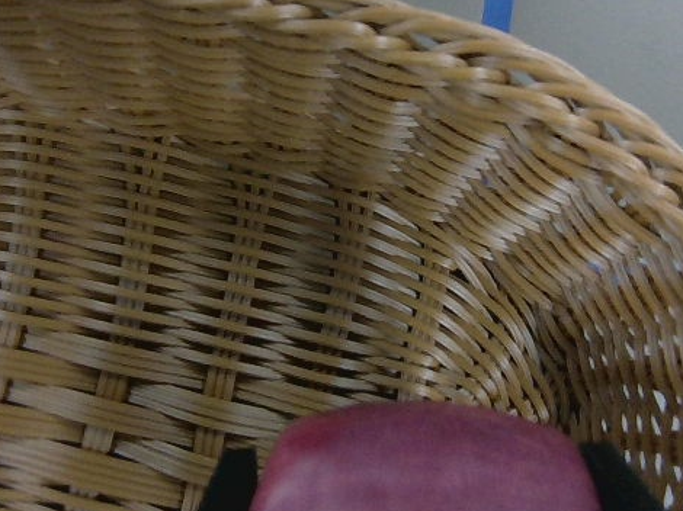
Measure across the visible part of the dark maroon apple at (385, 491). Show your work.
True size ≈ 6.8 cm
Endpoints: (257, 491), (593, 491)
Size in pixels = 593 − 257 = 336 px
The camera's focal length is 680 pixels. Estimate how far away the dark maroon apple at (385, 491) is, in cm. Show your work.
Depth = focal length × true size ÷ size in pixels = 680 × 6.8 ÷ 336 = 13.8 cm
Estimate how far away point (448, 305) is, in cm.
20.9
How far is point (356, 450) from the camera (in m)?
0.136
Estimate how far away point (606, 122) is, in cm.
15.9
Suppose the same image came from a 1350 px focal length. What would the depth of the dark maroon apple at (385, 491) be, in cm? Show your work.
Depth = focal length × true size ÷ size in pixels = 1350 × 6.8 ÷ 336 = 27.3 cm
